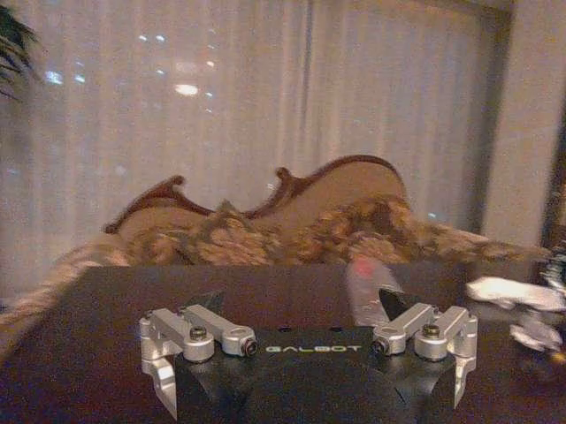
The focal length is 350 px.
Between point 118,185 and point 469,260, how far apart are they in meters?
2.08

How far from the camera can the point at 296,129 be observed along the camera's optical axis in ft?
8.42

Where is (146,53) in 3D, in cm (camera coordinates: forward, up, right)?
(220.0, 104.0, -87.6)

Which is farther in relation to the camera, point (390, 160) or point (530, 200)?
point (390, 160)

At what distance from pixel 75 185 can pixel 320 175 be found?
5.086 ft

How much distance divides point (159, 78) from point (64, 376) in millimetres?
2273

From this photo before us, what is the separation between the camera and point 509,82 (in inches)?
95.23

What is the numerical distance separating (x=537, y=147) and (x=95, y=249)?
2.59 meters

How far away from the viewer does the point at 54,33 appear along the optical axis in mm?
2049

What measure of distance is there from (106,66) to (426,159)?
2487 millimetres

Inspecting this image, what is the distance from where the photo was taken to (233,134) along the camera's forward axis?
7.986 feet

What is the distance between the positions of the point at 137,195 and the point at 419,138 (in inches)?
88.22

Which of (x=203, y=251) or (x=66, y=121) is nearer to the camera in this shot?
(x=203, y=251)

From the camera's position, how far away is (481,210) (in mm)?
3234

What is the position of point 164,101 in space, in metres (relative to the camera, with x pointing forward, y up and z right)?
(2.274, 0.759, -0.787)

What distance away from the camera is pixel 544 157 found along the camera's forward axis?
2178mm

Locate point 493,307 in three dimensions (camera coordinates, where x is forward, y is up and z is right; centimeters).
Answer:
(54.1, -14.2, 32.8)

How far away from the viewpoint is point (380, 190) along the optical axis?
206.8 cm

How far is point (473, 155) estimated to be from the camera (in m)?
3.09

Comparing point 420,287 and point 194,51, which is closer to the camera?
point 420,287

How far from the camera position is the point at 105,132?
2209 millimetres

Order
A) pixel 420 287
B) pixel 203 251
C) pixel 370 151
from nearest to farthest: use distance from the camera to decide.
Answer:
1. pixel 420 287
2. pixel 203 251
3. pixel 370 151

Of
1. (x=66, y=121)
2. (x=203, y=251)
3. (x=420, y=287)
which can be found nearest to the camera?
(x=420, y=287)
